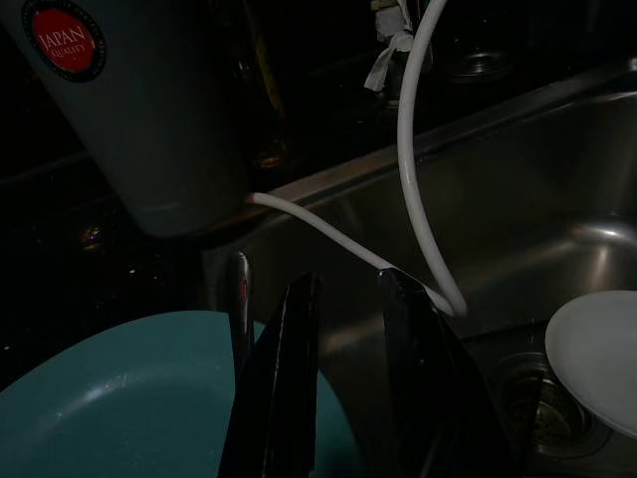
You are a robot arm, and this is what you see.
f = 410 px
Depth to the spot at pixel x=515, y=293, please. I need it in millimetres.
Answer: ~444 mm
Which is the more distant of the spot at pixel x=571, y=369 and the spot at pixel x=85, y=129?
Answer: the spot at pixel x=571, y=369
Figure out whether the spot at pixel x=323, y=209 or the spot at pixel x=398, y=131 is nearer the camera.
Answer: the spot at pixel x=398, y=131
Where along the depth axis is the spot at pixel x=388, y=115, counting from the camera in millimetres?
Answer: ~403 mm
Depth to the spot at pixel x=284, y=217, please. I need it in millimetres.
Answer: ~358 mm
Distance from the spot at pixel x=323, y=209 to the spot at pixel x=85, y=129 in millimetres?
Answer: ~194 mm
